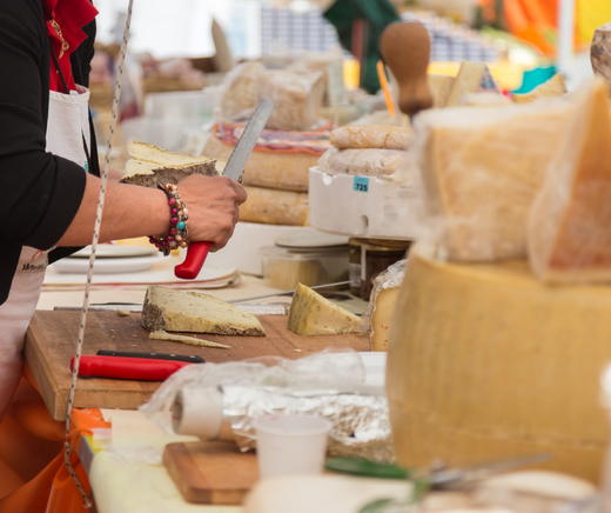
The object referred to as the knife with red handle at (235, 175) is roughly 0.27m long.
The true length of the wedge of cheese with rind at (195, 314), not its pixel size, is 0.17m.
The straight-line distance between the knife with red handle at (235, 175) and the white plate at (106, 265) is 0.55m.
